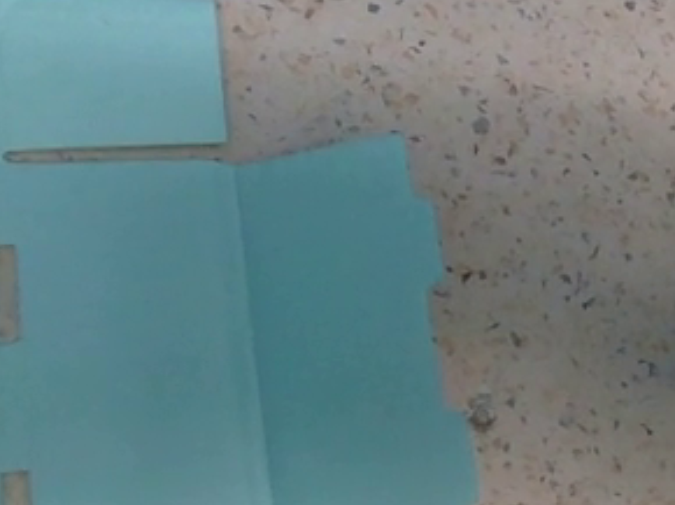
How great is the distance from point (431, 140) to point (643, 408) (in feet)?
0.271

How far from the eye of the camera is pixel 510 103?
0.750 feet

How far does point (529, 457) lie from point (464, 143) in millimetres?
77

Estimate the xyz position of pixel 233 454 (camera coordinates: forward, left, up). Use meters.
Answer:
(0.187, 0.021, -0.041)

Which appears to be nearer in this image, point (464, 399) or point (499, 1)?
point (464, 399)

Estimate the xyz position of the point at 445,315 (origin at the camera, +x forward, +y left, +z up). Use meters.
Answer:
(0.207, -0.025, -0.014)

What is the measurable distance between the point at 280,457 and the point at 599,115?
0.121 metres

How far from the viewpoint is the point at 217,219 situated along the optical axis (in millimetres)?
202

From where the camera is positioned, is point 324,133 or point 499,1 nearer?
point 324,133

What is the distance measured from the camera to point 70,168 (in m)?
0.199

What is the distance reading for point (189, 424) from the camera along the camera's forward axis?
18.7 cm

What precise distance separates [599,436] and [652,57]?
0.107 meters

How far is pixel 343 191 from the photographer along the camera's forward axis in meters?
0.196

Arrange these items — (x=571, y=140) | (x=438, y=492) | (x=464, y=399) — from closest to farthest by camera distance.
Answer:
(x=438, y=492) < (x=464, y=399) < (x=571, y=140)

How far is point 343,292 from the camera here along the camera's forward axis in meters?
0.191

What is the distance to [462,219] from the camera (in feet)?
0.708

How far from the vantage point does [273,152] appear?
0.211m

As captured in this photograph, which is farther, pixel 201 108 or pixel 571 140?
pixel 571 140

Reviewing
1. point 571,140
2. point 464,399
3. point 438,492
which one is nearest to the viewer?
point 438,492

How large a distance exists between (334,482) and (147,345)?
0.154ft

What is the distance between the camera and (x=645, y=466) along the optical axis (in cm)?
20.5

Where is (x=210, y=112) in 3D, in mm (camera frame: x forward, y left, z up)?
(208, 27, 30)
